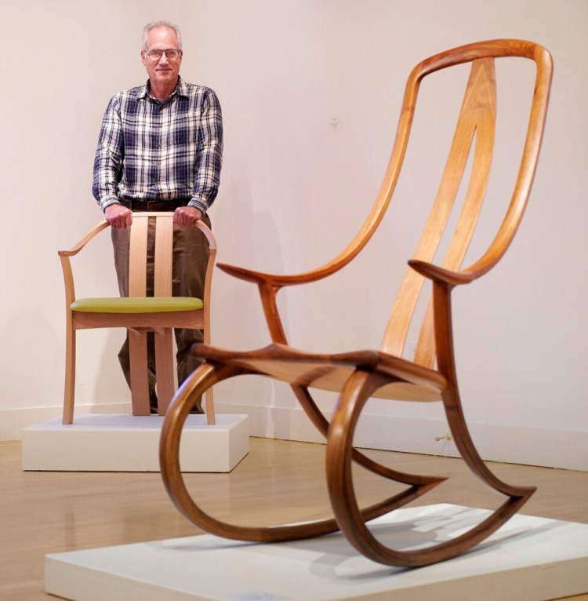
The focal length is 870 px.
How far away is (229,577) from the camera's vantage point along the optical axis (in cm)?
142

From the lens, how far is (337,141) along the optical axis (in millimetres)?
3809

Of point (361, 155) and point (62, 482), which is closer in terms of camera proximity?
point (62, 482)

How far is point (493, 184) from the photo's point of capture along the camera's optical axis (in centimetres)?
324

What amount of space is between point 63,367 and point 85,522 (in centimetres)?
202

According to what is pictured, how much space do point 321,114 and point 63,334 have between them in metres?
1.59

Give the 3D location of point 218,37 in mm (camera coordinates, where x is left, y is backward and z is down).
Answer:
(375, -4316, -1302)

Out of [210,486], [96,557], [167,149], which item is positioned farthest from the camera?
[167,149]

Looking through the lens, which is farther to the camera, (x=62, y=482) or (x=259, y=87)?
(x=259, y=87)

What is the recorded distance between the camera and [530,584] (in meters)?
1.51

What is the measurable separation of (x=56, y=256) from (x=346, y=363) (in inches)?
121

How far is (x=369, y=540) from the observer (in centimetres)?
134

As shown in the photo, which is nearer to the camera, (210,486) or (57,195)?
(210,486)

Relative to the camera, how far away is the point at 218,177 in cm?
360

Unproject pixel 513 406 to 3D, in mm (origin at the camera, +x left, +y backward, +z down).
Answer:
(-802, -3178, 384)

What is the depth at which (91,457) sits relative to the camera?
3.07 m

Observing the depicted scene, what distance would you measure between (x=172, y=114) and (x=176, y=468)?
8.07ft

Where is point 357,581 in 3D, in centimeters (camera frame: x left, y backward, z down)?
(-10, -140, 45)

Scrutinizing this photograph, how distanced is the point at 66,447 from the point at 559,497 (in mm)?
1671

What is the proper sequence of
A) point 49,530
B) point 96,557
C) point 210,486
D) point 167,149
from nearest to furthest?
point 96,557, point 49,530, point 210,486, point 167,149

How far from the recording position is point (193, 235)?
142 inches

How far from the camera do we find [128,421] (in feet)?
10.9

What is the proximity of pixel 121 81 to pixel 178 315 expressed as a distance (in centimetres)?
169
